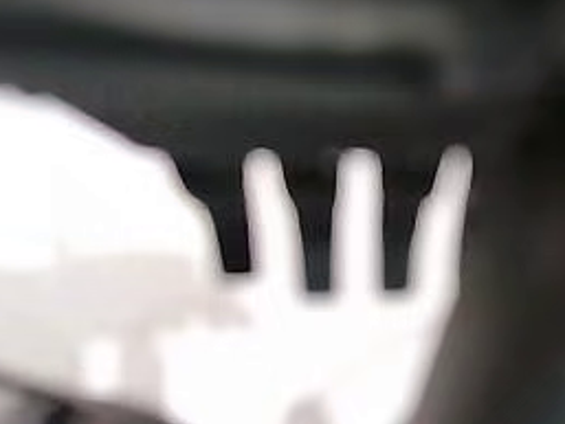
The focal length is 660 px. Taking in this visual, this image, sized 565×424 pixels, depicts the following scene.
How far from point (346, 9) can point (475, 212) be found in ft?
0.077

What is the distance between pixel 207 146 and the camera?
0.247 ft

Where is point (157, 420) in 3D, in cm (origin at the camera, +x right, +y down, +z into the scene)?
(-9.2, 15.2, 48.2)

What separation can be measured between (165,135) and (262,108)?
1.4 cm

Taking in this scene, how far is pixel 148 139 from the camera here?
0.243 ft

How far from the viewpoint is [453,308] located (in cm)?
6.5

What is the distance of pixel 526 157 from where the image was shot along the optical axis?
0.191 feet

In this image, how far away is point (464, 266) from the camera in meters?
0.064

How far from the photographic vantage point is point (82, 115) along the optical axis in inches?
2.74

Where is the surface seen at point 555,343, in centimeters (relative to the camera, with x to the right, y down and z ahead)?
(2.1, 1.0, 4.8)

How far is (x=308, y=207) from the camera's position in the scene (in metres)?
0.165

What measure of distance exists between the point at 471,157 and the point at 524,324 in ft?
0.067

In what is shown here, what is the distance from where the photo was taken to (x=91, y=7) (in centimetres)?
5.2

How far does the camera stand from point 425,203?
15.1 cm

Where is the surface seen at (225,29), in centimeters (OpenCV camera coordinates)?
(-0.4, -1.2, 5.2)
